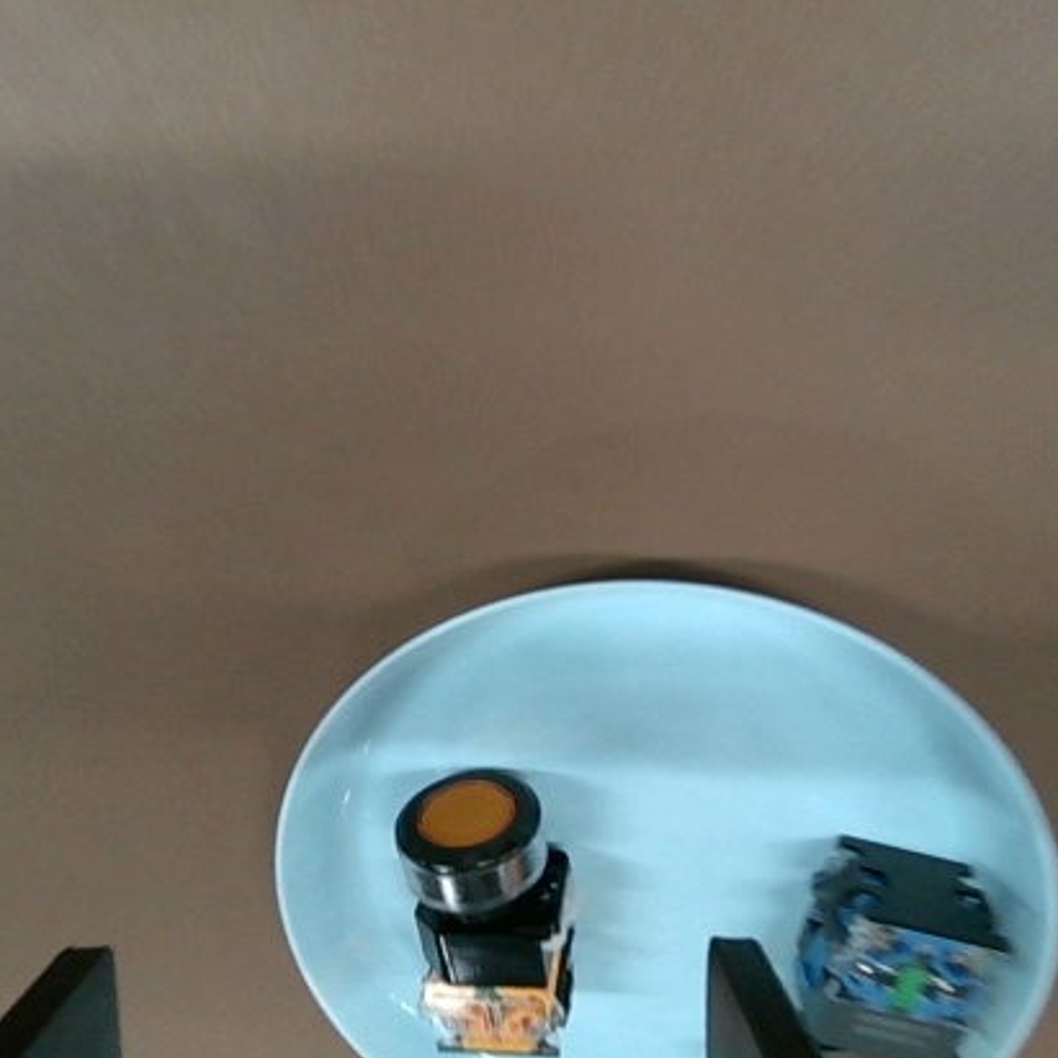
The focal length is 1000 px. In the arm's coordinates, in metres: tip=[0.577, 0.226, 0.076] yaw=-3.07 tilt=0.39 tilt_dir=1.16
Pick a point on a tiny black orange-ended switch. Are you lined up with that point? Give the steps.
Tiny black orange-ended switch: pixel (487, 881)
Spot straight below the gripper: (503, 698)
Error right in the image ≈ 0.002 m
Error up in the image ≈ -0.028 m
Image right, in the arm's axes = (cos(yaw), sin(yaw)) = (cos(-3.07), sin(-3.07)) = (-0.997, -0.072)
Image up, in the arm's axes = (-sin(yaw), cos(yaw)) = (0.072, -0.997)
Move = error right × image right + error up × image up = 0.002 × (-0.997, -0.072) + (-0.028) × (0.072, -0.997) = (-0.004, 0.028) m
Goal = tip + move = (0.577, 0.226) + (-0.004, 0.028) = (0.573, 0.254) m
Length of the move = √((-0.004)² + 0.028²) = 0.028 m
Lined up (within 0.02 m)? 0.028 ≥ 0.02, so no
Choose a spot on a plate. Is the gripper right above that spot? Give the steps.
Plate: pixel (698, 729)
Spot straight below the gripper: (503, 698)
Error right in the image ≈ 0.046 m
Error up in the image ≈ -0.004 m
Image right, in the arm's axes = (cos(yaw), sin(yaw)) = (cos(-3.07), sin(-3.07)) = (-0.997, -0.072)
Image up, in the arm's axes = (-sin(yaw), cos(yaw)) = (0.072, -0.997)
Move = error right × image right + error up × image up = 0.046 × (-0.997, -0.072) + (-0.004) × (0.072, -0.997) = (-0.046, 0.001) m
Goal = tip + move = (0.577, 0.226) + (-0.046, 0.001) = (0.531, 0.227) m
Length of the move = √((-0.046)² + 0.001²) = 0.046 m
Lined up (within 0.02 m)? 0.046 ≥ 0.02, so no
